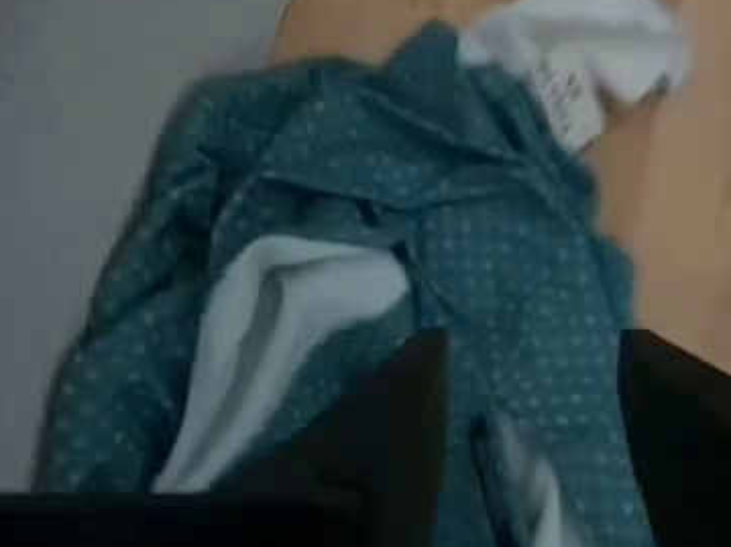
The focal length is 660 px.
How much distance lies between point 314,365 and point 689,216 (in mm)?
212

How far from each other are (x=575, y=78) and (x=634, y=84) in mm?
37

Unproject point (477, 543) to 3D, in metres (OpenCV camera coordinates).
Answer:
(0.038, 0.090, 0.219)

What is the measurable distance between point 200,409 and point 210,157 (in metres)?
0.089

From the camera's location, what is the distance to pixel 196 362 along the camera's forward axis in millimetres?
232

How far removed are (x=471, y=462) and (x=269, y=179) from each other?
12.1 centimetres

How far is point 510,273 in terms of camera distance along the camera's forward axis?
24.1 cm

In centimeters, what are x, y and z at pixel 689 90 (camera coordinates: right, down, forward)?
(17.5, -10.0, 33.2)

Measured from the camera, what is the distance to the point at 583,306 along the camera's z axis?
228 millimetres

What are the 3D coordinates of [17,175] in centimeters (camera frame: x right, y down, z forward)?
(-8.0, -2.3, 16.8)

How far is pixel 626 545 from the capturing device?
0.650 ft

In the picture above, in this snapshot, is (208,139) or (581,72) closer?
(208,139)

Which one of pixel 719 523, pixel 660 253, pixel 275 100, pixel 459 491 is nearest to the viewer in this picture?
pixel 719 523

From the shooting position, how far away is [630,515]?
0.201 metres

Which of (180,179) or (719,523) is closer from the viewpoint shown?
(719,523)

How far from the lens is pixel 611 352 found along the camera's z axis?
0.223 metres

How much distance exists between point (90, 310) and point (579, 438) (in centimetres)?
16.5

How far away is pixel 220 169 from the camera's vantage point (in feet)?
0.824

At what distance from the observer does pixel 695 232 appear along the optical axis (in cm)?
31.9

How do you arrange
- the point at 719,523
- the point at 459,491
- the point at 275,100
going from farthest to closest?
1. the point at 275,100
2. the point at 459,491
3. the point at 719,523

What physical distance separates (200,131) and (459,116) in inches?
3.72

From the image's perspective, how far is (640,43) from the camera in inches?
11.94
